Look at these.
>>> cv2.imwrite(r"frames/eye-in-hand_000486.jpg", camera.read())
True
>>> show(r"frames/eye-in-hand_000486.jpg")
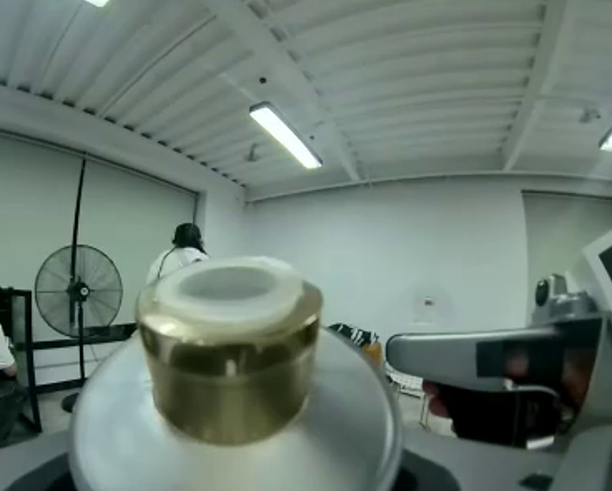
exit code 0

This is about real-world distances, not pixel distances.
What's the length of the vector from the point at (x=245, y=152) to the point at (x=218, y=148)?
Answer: 0.34m
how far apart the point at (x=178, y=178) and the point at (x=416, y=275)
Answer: 3.23m
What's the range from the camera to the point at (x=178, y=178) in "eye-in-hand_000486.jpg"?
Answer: 2.97m
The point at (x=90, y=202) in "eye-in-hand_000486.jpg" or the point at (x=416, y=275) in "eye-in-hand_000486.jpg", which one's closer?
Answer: the point at (x=90, y=202) in "eye-in-hand_000486.jpg"
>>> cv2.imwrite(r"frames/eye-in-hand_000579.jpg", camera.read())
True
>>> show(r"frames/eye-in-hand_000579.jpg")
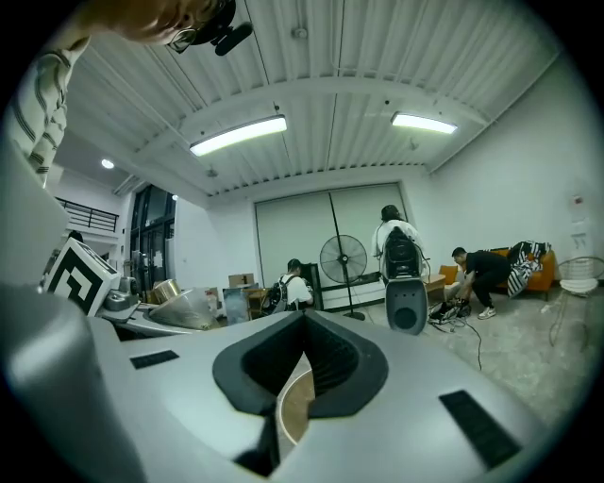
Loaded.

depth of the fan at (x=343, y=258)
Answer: 2.16m
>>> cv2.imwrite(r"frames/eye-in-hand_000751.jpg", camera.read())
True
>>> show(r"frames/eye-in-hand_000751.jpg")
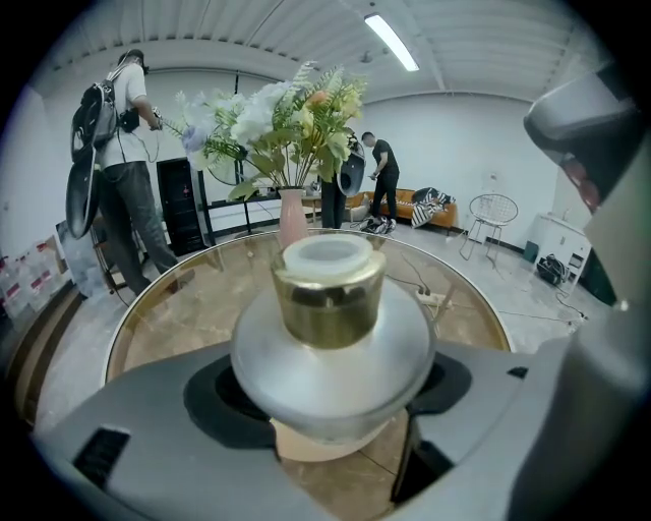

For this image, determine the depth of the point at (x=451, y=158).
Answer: 1.96m
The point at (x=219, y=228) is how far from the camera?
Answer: 1.81m
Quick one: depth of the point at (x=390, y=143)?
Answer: 2.60m
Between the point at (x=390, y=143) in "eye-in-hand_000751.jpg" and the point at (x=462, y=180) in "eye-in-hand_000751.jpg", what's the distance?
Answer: 1.59m
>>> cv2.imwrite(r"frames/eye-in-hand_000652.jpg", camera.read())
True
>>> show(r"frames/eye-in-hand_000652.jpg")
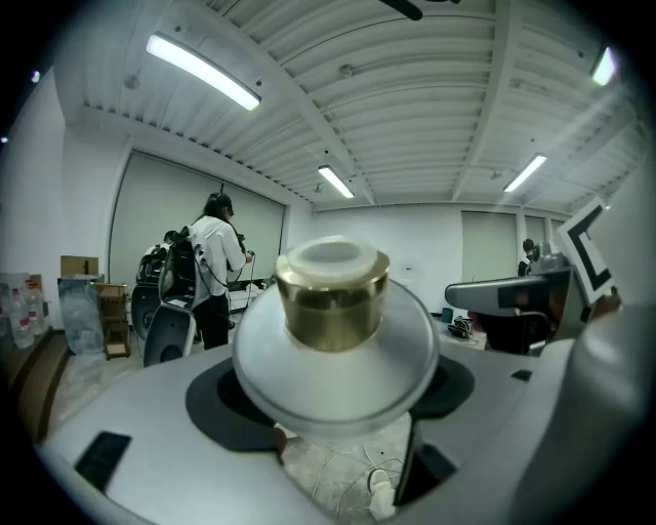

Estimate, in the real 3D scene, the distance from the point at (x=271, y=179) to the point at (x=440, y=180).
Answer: 3.49m
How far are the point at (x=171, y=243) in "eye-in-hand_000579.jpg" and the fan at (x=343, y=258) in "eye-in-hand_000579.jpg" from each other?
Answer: 4.61m
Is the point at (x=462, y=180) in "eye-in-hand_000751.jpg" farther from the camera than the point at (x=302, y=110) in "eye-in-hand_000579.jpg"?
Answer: yes
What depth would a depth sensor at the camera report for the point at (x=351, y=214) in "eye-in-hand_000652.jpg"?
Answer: 4.04m
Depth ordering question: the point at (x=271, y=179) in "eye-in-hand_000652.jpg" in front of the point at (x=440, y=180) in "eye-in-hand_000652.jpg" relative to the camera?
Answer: no
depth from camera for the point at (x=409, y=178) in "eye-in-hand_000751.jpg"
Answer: 2.63m
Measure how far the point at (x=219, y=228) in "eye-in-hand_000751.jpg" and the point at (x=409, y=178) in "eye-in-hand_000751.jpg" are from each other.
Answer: 3.42m
